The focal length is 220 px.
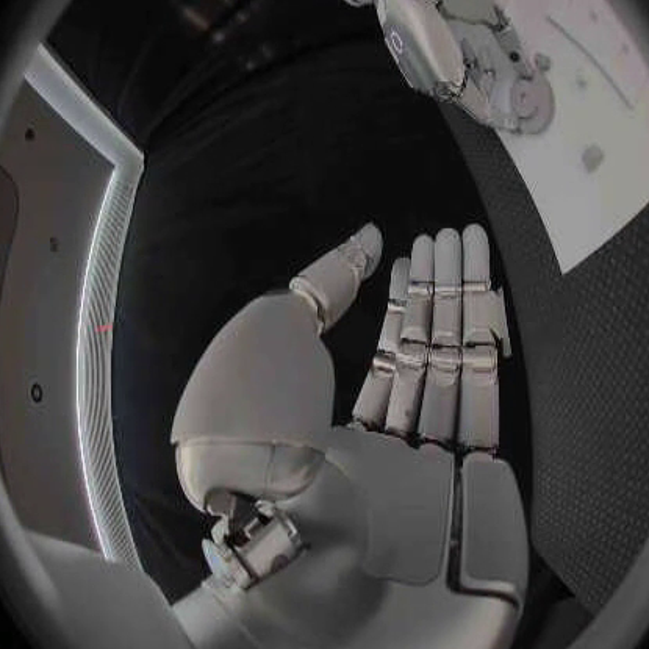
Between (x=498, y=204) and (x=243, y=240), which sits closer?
(x=498, y=204)

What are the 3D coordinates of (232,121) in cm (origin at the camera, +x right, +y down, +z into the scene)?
(-54.1, -90.0, 92.8)

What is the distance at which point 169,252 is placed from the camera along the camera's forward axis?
0.888 metres

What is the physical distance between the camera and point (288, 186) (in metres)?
0.754

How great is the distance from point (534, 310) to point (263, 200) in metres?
0.867

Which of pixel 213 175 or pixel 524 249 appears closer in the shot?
pixel 524 249

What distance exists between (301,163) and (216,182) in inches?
17.54

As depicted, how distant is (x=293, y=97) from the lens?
838 millimetres

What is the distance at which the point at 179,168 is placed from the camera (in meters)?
0.992

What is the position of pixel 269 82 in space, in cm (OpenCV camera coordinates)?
(-34.7, -112.0, 90.9)

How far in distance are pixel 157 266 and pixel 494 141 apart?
1321 millimetres

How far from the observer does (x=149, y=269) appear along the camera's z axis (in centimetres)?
92.0

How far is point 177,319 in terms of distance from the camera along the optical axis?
0.810 m

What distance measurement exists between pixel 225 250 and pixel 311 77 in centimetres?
87.2

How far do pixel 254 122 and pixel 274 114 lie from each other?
0.385 ft

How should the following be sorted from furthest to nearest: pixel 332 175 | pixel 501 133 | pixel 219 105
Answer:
pixel 219 105, pixel 332 175, pixel 501 133

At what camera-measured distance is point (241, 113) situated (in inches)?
36.16

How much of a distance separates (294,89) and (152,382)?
1.356m

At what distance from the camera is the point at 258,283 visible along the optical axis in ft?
2.372

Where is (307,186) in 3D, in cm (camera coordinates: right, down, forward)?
(-6.9, -40.8, 73.0)

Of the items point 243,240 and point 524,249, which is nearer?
point 524,249

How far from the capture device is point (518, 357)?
0.787 ft

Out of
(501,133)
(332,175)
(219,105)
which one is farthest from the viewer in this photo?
(219,105)
